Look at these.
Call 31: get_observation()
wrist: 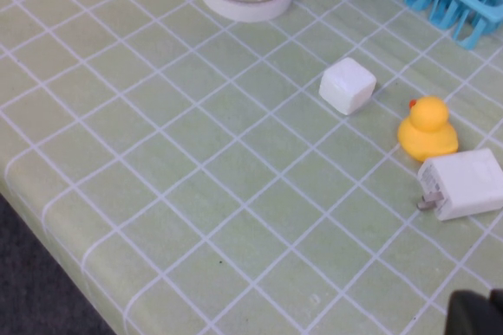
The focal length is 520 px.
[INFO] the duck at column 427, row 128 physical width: 41 mm
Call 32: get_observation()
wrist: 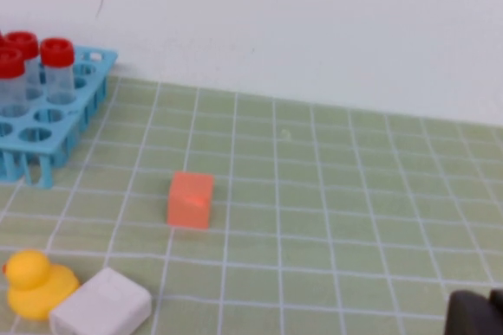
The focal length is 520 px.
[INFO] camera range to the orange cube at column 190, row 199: 467 mm
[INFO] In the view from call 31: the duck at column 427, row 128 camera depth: 426 mm
